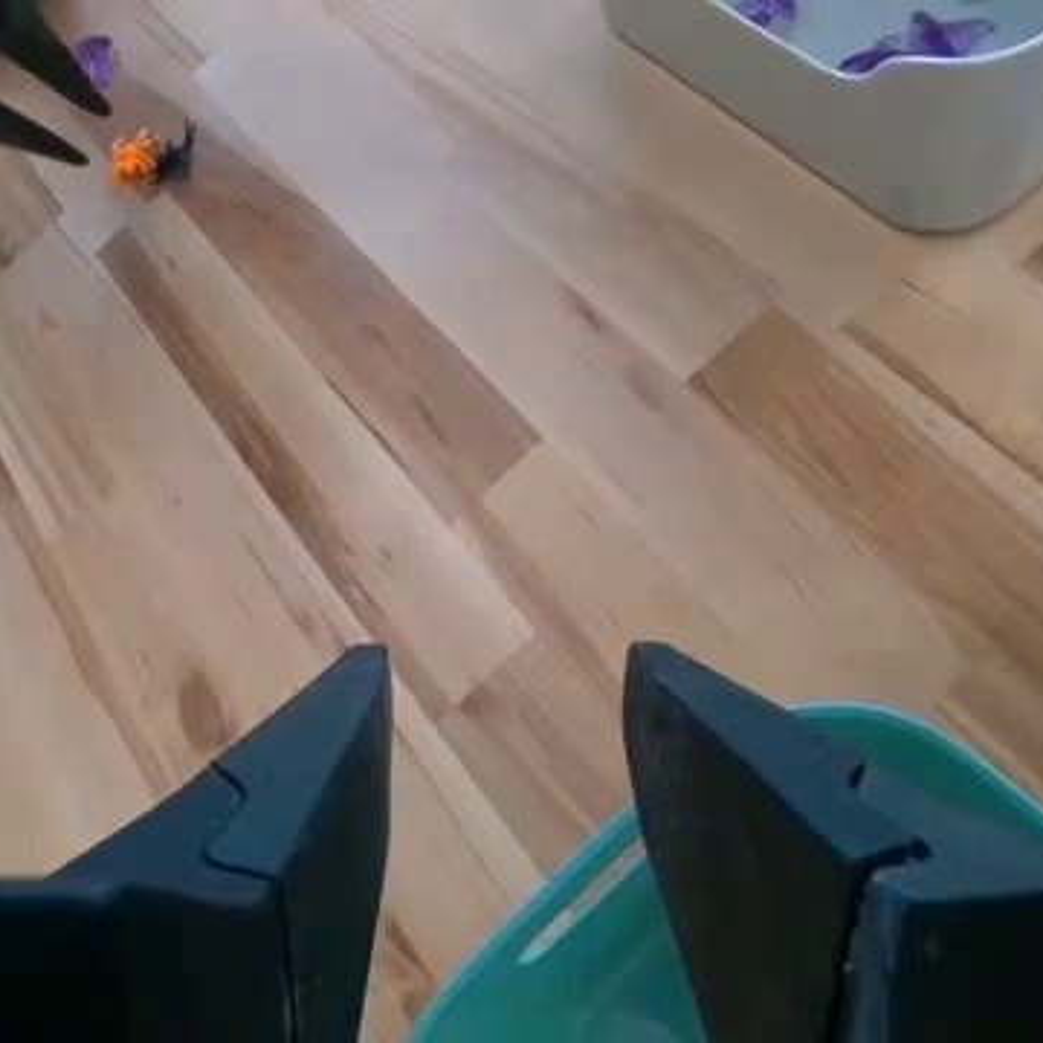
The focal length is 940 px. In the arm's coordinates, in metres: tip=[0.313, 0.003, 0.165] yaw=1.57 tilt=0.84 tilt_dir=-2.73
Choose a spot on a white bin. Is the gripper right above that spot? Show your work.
White bin: at (931, 134)
Spot straight below the gripper: (733, 811)
Offset right in the image ≈ 0.077 m
Offset up in the image ≈ 0.162 m
Image right, in the arm's axes = (cos(yaw), sin(yaw)) = (cos(1.57), sin(1.57)) = (0.001, 1.000)
Image up, in the arm's axes = (-sin(yaw), cos(yaw)) = (-1.000, 0.001)
Move = offset right · image right + offset up · image up = 0.077 · (0.001, 1.000) + 0.162 · (-1.000, 0.001) = (-0.162, 0.077) m
Goal = tip + move = (0.313, 0.003) + (-0.162, 0.077) = (0.151, 0.080) m
Distance to move = √((-0.162)² + 0.077²) = 0.179 m
Lined up (within 0.02 m)? 0.179 ≥ 0.02, so no
